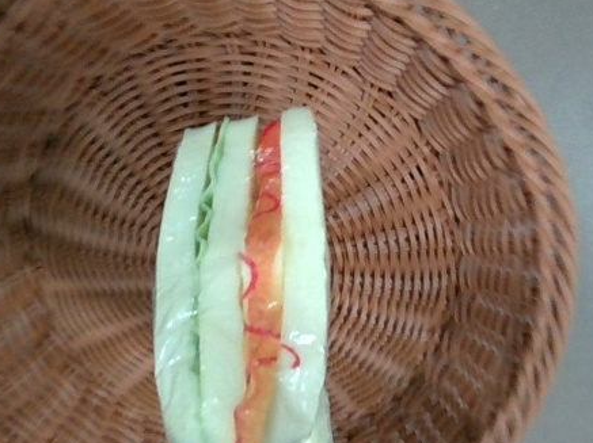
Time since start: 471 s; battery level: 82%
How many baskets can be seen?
There is one basket.
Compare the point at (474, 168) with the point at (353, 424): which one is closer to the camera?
the point at (474, 168)
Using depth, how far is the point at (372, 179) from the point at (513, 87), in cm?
roughly 7.7 cm
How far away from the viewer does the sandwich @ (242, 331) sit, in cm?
roughly 13.1 cm
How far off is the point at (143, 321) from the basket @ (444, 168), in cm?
roughly 17.0 cm
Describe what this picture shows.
A wrapped sandwich with green and orange-red fillings stands in a round brown woven basket on a grey surface.
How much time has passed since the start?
471 s
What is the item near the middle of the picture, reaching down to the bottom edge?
It is a sandwich in clear plastic wrap, possibly a toy one.
